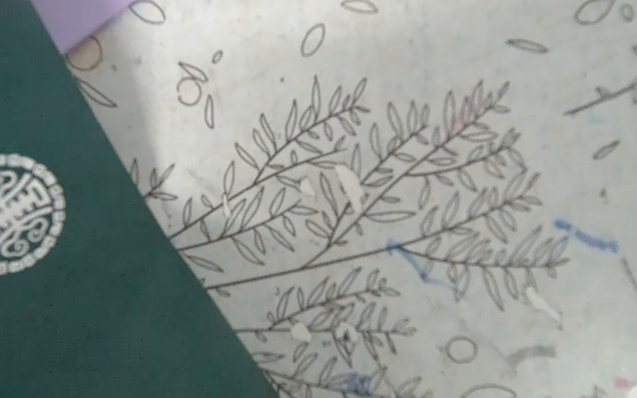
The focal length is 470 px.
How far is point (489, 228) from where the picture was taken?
0.109m

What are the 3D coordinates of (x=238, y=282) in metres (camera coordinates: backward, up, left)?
(-0.107, -0.018, 0.019)

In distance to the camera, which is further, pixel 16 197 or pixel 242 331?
pixel 242 331

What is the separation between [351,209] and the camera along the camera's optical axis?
10.7 centimetres

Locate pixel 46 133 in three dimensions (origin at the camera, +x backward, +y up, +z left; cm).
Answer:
(-8.6, 1.2, 5.4)

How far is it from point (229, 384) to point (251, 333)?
1.1 centimetres

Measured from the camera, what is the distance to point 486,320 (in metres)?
0.111

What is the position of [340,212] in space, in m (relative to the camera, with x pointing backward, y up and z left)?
(-0.107, -0.003, -0.004)

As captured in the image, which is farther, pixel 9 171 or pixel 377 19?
pixel 377 19

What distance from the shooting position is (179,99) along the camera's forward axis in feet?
0.339

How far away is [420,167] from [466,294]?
28 mm

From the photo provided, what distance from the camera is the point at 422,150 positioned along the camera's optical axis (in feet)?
0.350

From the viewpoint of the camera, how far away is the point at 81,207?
0.088 metres

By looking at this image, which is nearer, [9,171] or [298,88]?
[9,171]

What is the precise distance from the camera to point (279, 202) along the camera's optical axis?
106 mm

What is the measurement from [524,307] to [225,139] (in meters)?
0.075

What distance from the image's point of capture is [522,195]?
109mm

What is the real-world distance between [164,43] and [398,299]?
7.6 centimetres

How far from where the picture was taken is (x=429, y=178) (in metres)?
0.107

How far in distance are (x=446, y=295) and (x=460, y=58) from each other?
0.161 ft
